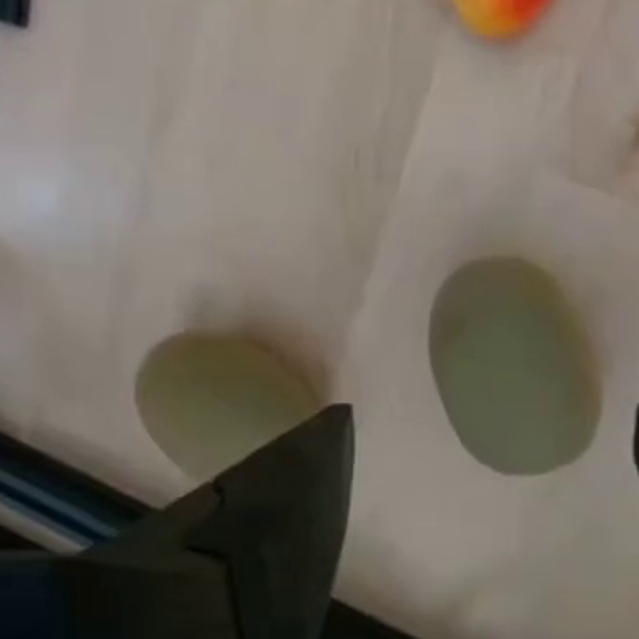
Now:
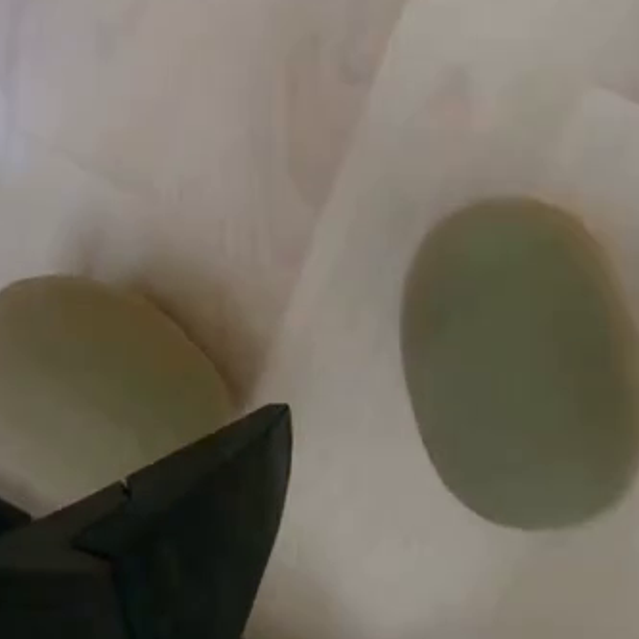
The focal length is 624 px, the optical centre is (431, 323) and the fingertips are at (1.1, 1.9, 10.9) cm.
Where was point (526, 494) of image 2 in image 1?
[519, 447]
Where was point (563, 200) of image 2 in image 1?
[534, 255]
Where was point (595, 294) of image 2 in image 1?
[554, 315]
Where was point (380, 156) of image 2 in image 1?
[408, 231]
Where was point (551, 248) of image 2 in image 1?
[528, 290]
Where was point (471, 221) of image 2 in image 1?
[474, 274]
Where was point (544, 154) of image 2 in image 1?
[519, 222]
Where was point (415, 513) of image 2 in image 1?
[451, 480]
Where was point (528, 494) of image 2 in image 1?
[520, 447]
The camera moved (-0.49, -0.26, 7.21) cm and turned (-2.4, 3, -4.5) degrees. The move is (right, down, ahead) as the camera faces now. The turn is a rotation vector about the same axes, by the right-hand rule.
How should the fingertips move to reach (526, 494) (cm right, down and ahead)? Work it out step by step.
Same point in image 1: (519, 447)
Lens distortion: small
With the camera's turn undone = (519, 447) rotated by (2.4, -3, 4.5) degrees = (477, 425)
Shift in y = 425 - 494 = -69 px
Pixels from centre = 425 - 323 = 102 px
Depth = (focal length × move down - pixels from centre × move ahead) / shift = (624 × (-0.26) - 102 × 7.21) / (-69) = (-162.24 - 735.42) / (-69) = -897.66 / (-69) = 13.0 cm
Right of the camera = (x - centre x) × depth / focal length = (526 - 431) × 13.0 / 624 = 2.0 cm
Down from the camera = (y - centre y) × depth / focal length = (494 - 323) × 13.0 / 624 = 3.6 cm
Offset = (right, down, depth) - fingertips = (2.0, 3.6, 13.0) - (1.1, 1.9, 10.9) = (0.9, 1.7, 2.1) cm
If I closed now, would that point be between the fingertips? no
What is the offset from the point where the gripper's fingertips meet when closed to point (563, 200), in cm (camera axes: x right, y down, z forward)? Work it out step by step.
Same point in image 1: (534, 255)
Lens distortion: small
With the camera's turn undone = (534, 255) rotated by (2.4, -3, 4.5) degrees = (507, 236)
Shift in x = 507 - 563 = -56 px
Pixels from centre = 507 - 431 = 76 px
Depth = (focal length × move right - pixels from centre × move ahead) / shift = (624 × (-0.49) - 76 × 7.21) / (-56) = (-305.76 - 547.96) / (-56) = -853.72 / (-56) = 15.2 cm
Right of the camera = (x - centre x) × depth / focal length = (563 - 431) × 15.2 / 624 = 3.2 cm
Down from the camera = (y - centre y) × depth / focal length = (200 - 323) × 15.2 / 624 = -3.0 cm
Offset = (right, down, depth) - fingertips = (3.2, -3.0, 15.2) - (1.1, 1.9, 10.9) = (2.1, -4.9, 4.3) cm
If I closed now, would that point be between the fingertips? no
